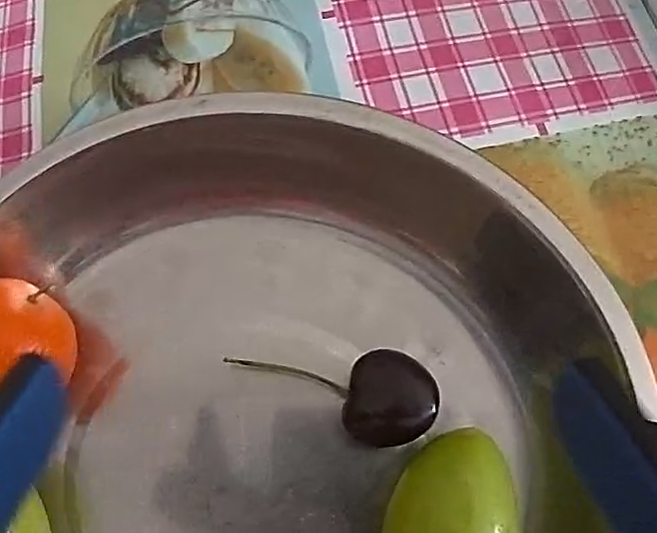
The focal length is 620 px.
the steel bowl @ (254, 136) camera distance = 18 cm.
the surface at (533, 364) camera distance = 18 cm.
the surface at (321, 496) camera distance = 18 cm.
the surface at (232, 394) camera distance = 19 cm.
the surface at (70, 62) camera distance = 22 cm.
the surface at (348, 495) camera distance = 18 cm.
